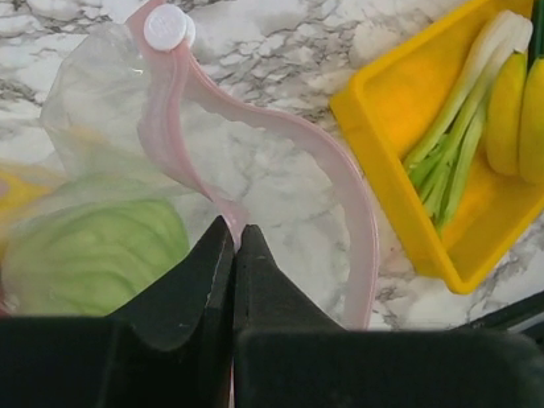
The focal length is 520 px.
- What's the camera depth reading for the spot at x=336, y=250?
- Around 52.0 centimeters
- Does the gap between the lens and the spot at x=460, y=97 exceed 43 centimeters? Answer yes or no.
- Yes
- Seen from the camera, which is farther off, the spot at x=465, y=362 or the spot at x=465, y=144?
- The spot at x=465, y=144
- distance from the spot at x=336, y=250 to the spot at x=460, y=97?
- Around 24.1 centimeters
- what depth is the spot at x=268, y=292 at
- Around 9.3 centimeters
